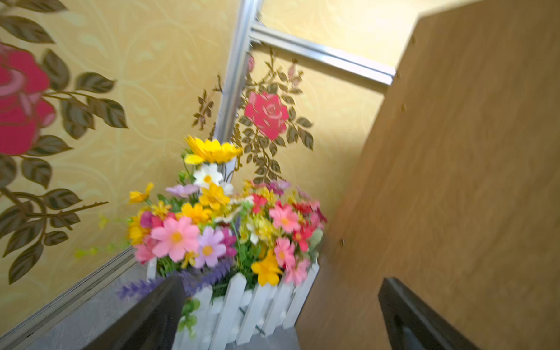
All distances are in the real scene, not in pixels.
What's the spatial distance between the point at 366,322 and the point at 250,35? 0.550 m
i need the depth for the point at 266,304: 0.273 m
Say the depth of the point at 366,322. 0.197 m
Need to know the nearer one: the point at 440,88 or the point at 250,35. The point at 440,88
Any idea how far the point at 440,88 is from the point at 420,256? 0.126 m
